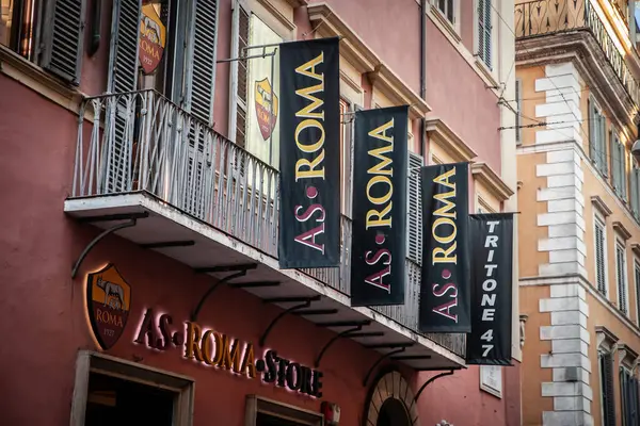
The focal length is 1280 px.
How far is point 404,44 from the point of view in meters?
19.0

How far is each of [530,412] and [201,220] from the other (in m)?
17.3

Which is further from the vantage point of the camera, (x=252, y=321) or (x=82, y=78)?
(x=252, y=321)

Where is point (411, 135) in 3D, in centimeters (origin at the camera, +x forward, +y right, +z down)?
(1908, 136, -116)

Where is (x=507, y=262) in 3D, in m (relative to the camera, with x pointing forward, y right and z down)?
(18.67, 2.74, 0.73)

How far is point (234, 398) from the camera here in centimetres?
1356

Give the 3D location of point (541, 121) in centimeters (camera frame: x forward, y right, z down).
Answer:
(2914, 506, -208)

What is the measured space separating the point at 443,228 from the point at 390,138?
7.99 ft

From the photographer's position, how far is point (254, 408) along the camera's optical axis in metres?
13.8

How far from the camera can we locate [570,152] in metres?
28.5

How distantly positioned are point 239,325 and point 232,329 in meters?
0.19

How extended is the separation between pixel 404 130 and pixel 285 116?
2459 mm

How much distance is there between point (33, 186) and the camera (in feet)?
35.3

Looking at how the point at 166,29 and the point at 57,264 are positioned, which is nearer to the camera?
the point at 57,264

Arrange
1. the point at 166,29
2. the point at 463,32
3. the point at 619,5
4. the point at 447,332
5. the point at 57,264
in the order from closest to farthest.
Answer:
the point at 57,264 → the point at 166,29 → the point at 447,332 → the point at 463,32 → the point at 619,5

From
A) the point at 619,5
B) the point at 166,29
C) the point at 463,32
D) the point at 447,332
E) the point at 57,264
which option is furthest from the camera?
the point at 619,5

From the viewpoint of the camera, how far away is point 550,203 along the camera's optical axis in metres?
28.6

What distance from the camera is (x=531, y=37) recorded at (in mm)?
29422

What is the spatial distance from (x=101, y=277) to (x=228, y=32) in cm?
382

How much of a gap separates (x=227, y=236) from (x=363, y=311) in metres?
3.43

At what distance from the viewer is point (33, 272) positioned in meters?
10.7

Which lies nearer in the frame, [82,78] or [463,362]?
[82,78]

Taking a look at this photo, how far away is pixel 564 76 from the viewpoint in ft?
96.1
